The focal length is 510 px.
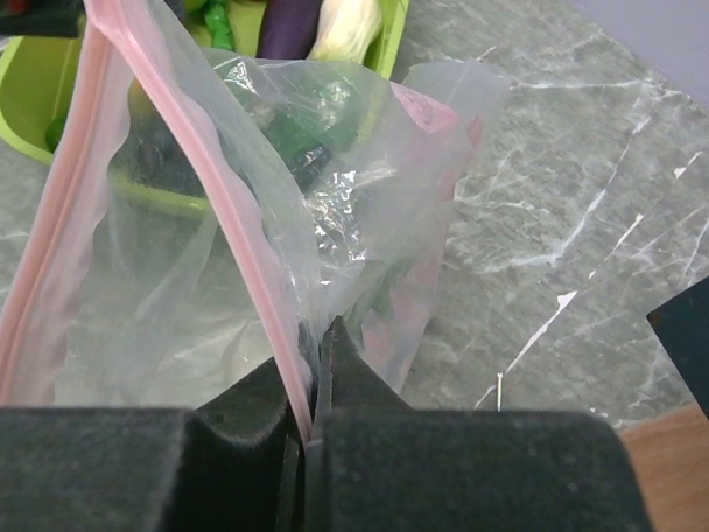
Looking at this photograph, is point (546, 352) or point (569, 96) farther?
point (569, 96)

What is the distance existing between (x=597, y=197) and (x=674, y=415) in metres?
0.199

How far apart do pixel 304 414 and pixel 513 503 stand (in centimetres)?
5.1

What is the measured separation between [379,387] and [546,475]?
0.198ft

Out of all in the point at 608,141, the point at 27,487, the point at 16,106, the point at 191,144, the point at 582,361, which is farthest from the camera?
the point at 608,141

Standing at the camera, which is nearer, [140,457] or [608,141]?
[140,457]

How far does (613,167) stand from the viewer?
19.45 inches

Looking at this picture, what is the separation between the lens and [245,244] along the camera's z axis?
88 millimetres

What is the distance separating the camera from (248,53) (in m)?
0.478

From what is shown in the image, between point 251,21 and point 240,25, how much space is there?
0.037 feet

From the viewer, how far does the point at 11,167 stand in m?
0.418

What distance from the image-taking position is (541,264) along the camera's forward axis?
1.468ft

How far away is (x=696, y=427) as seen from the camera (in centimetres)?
40.0

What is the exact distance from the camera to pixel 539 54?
0.533 m

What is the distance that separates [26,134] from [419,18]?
389 mm

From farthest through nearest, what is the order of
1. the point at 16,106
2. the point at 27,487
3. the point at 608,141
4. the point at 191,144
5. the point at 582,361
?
1. the point at 608,141
2. the point at 582,361
3. the point at 16,106
4. the point at 191,144
5. the point at 27,487

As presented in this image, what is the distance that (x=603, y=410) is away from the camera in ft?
1.341

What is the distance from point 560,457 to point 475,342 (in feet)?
1.298

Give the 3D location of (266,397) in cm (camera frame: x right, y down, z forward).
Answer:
(-1.5, 2.2, 8.6)

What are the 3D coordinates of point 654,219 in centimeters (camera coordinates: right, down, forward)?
(28.2, -4.3, 47.8)

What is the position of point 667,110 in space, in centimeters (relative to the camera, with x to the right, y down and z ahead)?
(32.5, -16.2, 52.7)

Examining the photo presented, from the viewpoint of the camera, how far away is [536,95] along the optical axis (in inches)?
20.20

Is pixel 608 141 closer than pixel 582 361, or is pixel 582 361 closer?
pixel 582 361
